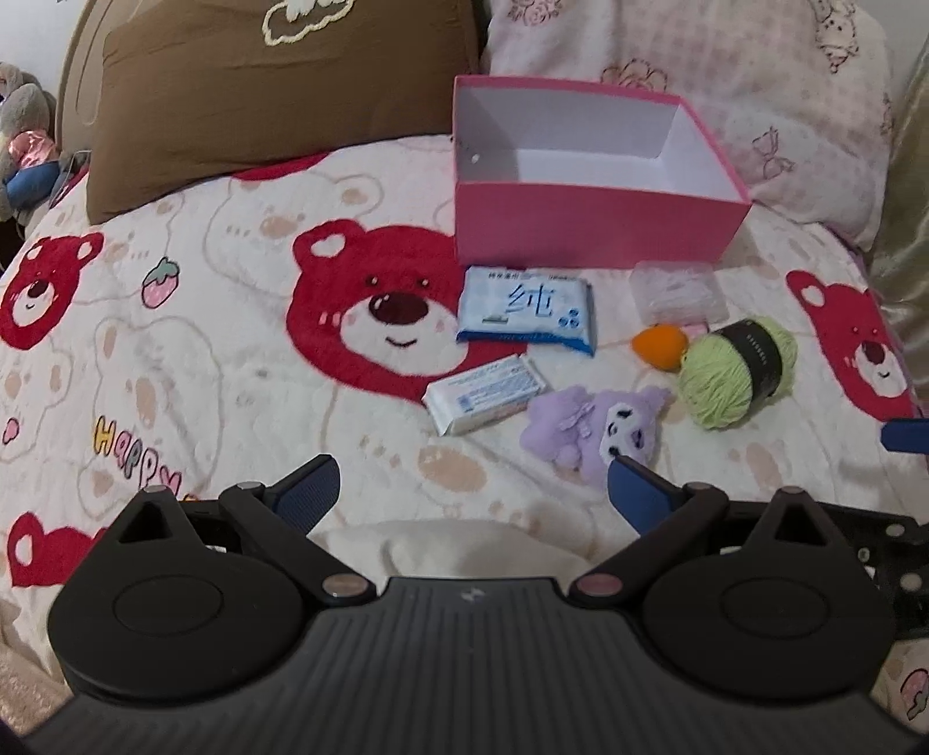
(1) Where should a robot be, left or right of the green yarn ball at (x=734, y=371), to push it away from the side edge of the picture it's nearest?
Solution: right
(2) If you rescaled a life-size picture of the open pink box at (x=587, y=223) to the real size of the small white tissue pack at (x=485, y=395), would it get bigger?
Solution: no
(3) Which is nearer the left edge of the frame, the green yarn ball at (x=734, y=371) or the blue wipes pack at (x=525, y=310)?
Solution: the blue wipes pack
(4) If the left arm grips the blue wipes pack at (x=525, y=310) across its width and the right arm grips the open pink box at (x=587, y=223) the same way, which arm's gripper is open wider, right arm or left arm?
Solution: right arm
